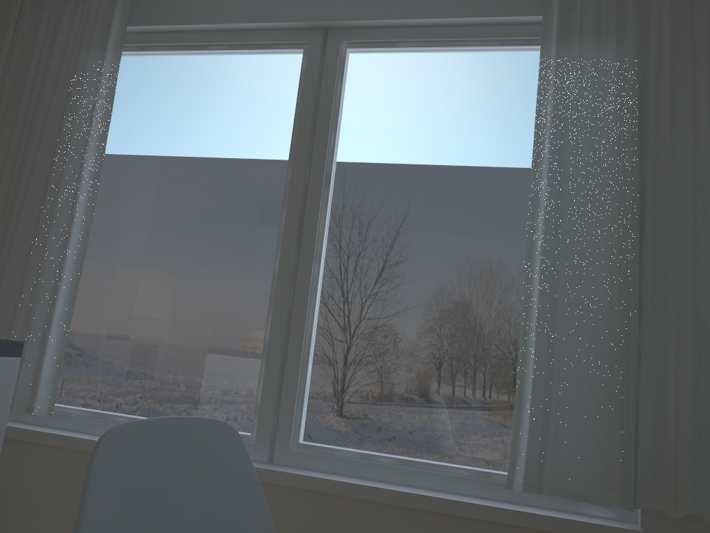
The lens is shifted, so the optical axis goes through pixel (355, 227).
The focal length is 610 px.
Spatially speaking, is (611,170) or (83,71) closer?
(611,170)

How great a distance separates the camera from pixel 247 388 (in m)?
2.59

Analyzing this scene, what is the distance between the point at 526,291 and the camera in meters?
2.30

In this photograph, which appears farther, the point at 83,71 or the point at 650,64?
the point at 83,71

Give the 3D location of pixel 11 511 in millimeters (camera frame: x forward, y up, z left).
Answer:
(2611, -1208, 1462)

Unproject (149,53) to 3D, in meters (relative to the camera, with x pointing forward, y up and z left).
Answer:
(3.08, 0.88, 1.03)

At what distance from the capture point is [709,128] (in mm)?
2242

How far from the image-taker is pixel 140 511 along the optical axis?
791mm

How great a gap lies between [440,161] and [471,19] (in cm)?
63

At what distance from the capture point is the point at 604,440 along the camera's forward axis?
80.4 inches

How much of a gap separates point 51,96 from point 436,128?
1.85m

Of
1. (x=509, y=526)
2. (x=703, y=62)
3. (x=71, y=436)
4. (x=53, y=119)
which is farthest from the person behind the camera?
(x=53, y=119)

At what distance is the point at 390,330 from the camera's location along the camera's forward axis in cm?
250

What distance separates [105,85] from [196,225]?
82cm

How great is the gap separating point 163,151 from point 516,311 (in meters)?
1.78

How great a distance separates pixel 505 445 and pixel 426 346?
468 mm

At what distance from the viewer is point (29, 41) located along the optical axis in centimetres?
309

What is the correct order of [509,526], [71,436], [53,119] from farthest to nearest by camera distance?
[53,119]
[71,436]
[509,526]

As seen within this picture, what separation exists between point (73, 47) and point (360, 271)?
5.91 ft

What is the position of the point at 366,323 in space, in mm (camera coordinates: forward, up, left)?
(2531, -396, -47)

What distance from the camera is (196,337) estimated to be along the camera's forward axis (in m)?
2.69

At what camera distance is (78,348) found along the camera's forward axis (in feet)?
9.23

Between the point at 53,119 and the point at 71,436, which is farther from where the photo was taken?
the point at 53,119
